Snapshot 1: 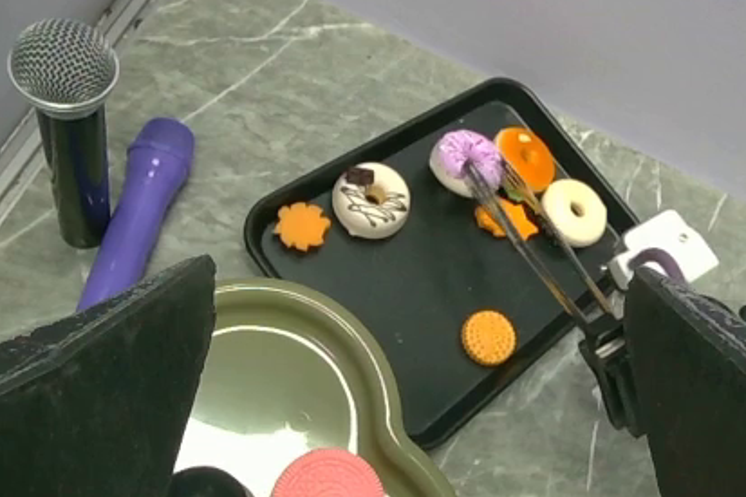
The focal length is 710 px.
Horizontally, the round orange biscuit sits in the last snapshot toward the right.
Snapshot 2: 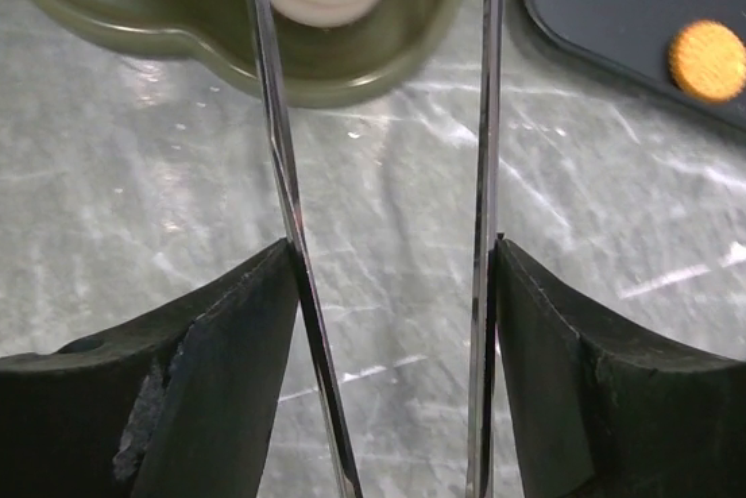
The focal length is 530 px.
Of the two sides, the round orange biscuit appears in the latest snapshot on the right.
